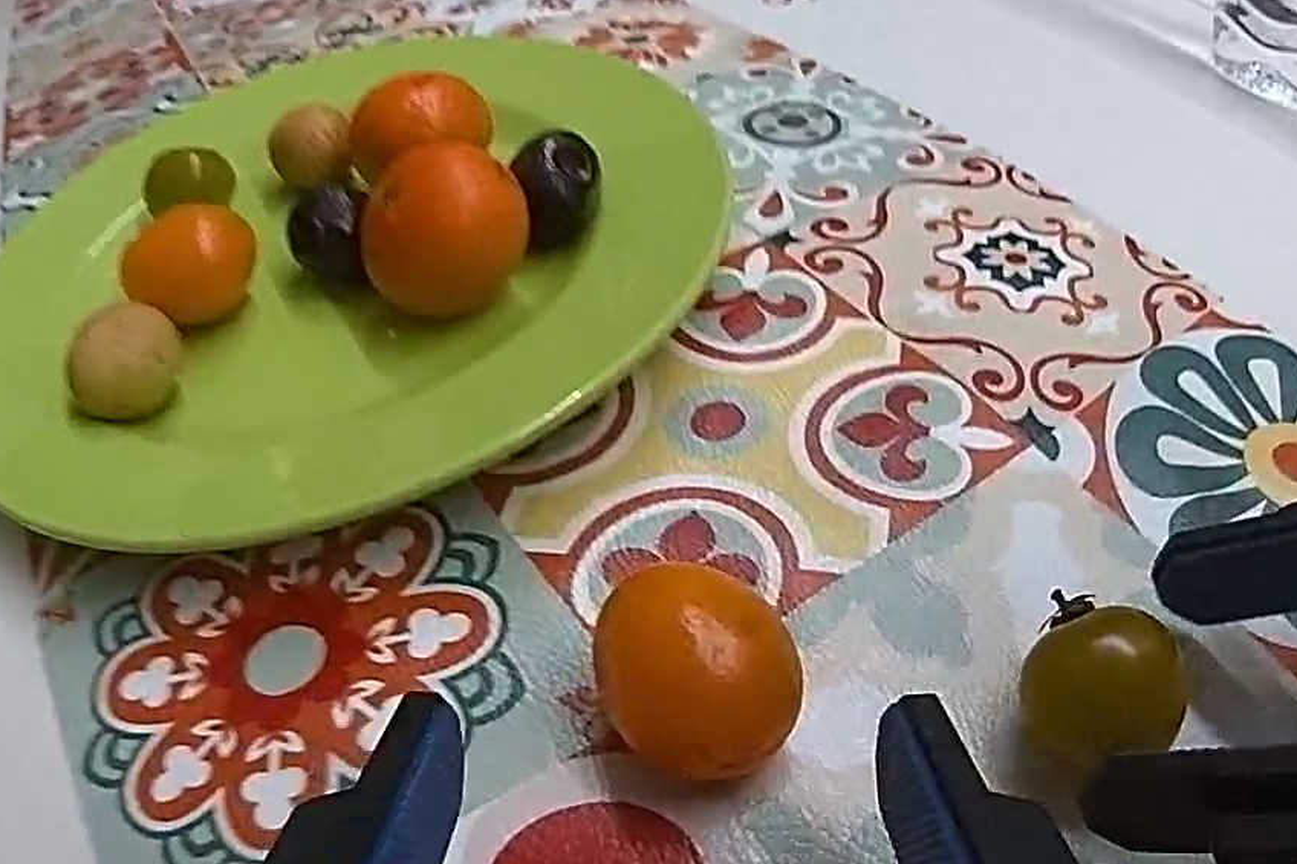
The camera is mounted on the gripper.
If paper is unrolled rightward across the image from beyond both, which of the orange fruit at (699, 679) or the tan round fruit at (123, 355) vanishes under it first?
The tan round fruit.
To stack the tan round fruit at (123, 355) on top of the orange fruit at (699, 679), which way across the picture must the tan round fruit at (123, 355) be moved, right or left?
Right.
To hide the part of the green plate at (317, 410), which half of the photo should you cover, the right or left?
Left.
